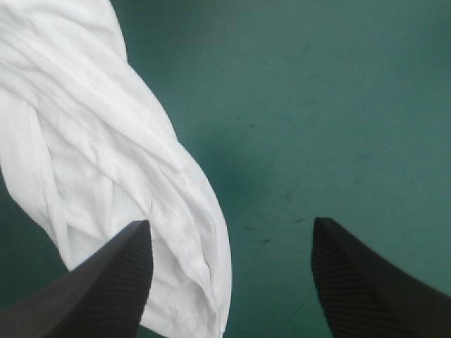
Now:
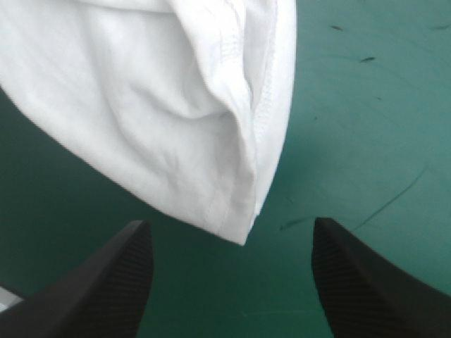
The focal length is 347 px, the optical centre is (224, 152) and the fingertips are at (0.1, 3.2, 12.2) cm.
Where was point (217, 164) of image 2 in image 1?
[197, 308]
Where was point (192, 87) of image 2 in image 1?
[179, 271]
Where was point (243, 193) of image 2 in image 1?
[213, 323]
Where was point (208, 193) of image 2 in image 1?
[195, 325]
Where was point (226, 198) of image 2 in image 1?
[204, 327]
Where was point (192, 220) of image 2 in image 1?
out of view
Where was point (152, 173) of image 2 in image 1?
[163, 318]
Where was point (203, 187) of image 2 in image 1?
[191, 322]
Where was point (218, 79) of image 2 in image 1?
[191, 268]
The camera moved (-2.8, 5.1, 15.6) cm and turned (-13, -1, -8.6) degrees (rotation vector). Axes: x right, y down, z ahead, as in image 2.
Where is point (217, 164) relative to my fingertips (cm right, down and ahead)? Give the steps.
Match in image 1: (197, 308)
Lens distortion: small
Without the rotation = (197, 308) rotated by (13, 1, 8.6) degrees = (189, 216)
Disparity in y = 216 − 164 = 52 px
Pixels from centre = 216 − 152 = 64 px
Depth = (focal length × move down − pixels from centre × move ahead) ÷ disparity = (347 × 5.1 − 64 × 15.6) ÷ 52 = (1769.7 − 998.4) ÷ 52 = 771.3 ÷ 52 = 14.8 cm
Right of the camera = (x − centre x) × depth ÷ focal length = (217 − 224) × 14.8 ÷ 347 = -0.3 cm
Down from the camera = (y − centre y) × depth ÷ focal length = (164 − 152) × 14.8 ÷ 347 = 0.5 cm
Offset = (right, down, depth) − fingertips = (-0.3, 0.5, 14.8) − (0.1, 3.2, 12.2) = (-0.4, -2.7, 2.6) cm
If I closed now, would that point be between the fingertips? no
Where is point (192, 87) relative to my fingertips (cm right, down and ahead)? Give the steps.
Match in image 1: (179, 271)
Lens distortion: small
Without the rotation = (179, 271) rotated by (13, 1, 8.6) degrees = (176, 181)
Disparity in y = 181 − 87 = 94 px
Pixels from centre = 181 − 152 = 29 px
Depth = (focal length × move down − pixels from centre × move ahead) ÷ disparity = (347 × 5.1 − 29 × 15.6) ÷ 94 = (1769.7 − 452.4) ÷ 94 = 1317.3 ÷ 94 = 14.0 cm
Right of the camera = (x − centre x) × depth ÷ focal length = (192 − 224) × 14.0 ÷ 347 = -1.3 cm
Down from the camera = (y − centre y) × depth ÷ focal length = (87 − 152) × 14.0 ÷ 347 = -2.6 cm
Offset = (right, down, depth) − fingertips = (-1.3, -2.6, 14.0) − (0.1, 3.2, 12.2) = (-1.4, -5.8, 1.8) cm
If I closed now, would that point be between the fingertips? no
